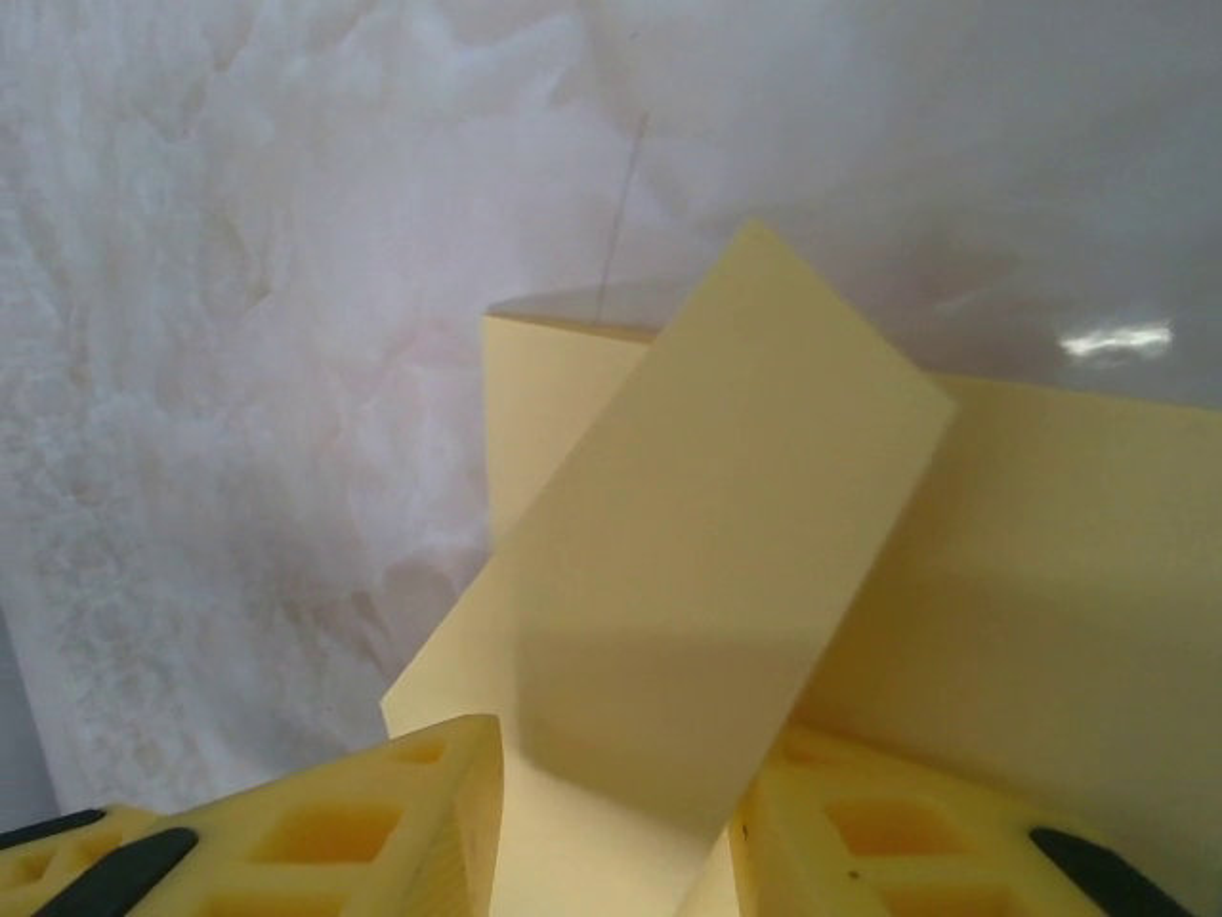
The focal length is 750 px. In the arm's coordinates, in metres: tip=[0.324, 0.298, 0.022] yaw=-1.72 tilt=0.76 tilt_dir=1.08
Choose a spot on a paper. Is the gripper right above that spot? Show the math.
Paper: at (646, 621)
Where the gripper would land: (616, 750)
Offset right in the image ≈ 0.008 m
Offset up in the image ≈ 0.020 m
Image right, in the arm's axes = (cos(yaw), sin(yaw)) = (cos(-1.72), sin(-1.72)) = (-0.149, -0.989)
Image up, in the arm's axes = (-sin(yaw), cos(yaw)) = (0.989, -0.149)
Move = offset right × image right + offset up × image up = 0.008 × (-0.149, -0.989) + 0.020 × (0.989, -0.149) = (0.019, -0.011) m
Goal = tip + move = (0.324, 0.298) + (0.019, -0.011) = (0.343, 0.287) m
Distance to move = √(0.019² + (-0.011)²) = 0.022 m
Lined up (within 0.02 m)? 0.022 ≥ 0.02, so no
